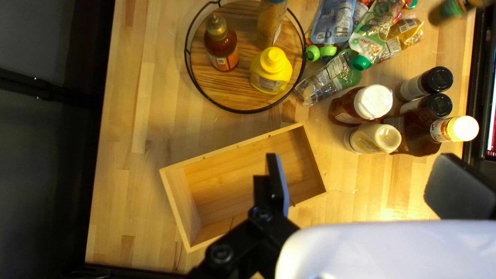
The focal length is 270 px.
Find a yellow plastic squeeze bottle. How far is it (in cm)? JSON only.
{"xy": [271, 69], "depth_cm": 41.3}
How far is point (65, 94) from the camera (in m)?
0.678
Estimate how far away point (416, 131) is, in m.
0.448
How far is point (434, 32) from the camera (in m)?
0.569
